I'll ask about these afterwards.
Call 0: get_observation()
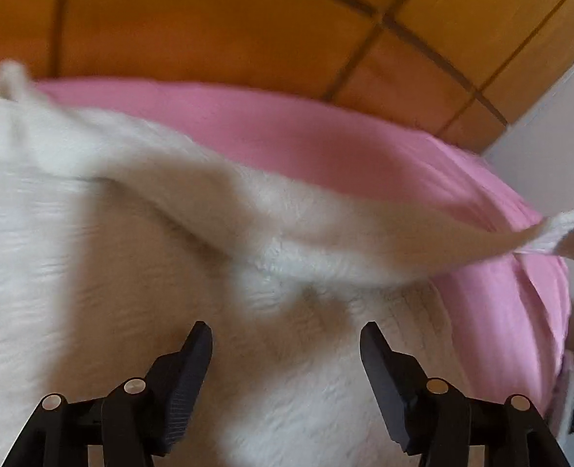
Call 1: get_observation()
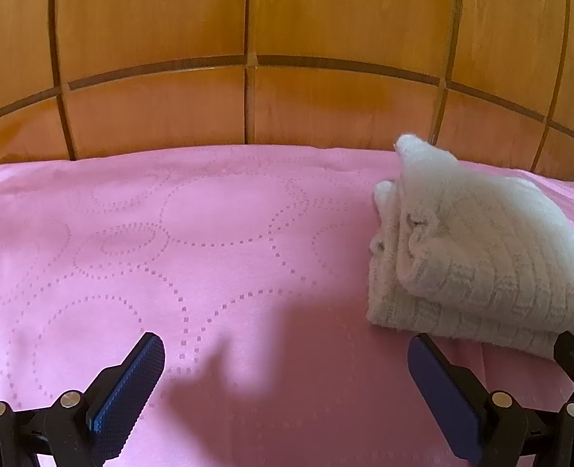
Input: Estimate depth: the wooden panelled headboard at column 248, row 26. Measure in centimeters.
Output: ~34.3 cm.
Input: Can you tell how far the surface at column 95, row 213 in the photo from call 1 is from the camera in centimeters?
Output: ~31.0 cm.
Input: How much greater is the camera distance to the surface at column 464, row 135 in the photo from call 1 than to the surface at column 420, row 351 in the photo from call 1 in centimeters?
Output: ~37.4 cm.
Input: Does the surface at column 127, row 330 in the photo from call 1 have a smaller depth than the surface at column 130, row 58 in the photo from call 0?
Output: Yes.
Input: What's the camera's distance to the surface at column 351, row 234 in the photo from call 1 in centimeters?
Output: ~29.8 cm.
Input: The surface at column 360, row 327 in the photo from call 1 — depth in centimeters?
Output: ~21.2 cm.
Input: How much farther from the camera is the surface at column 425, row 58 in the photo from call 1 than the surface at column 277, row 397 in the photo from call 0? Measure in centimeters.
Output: 26.0 cm.
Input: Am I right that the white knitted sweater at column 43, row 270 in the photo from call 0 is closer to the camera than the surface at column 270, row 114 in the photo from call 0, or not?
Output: Yes.
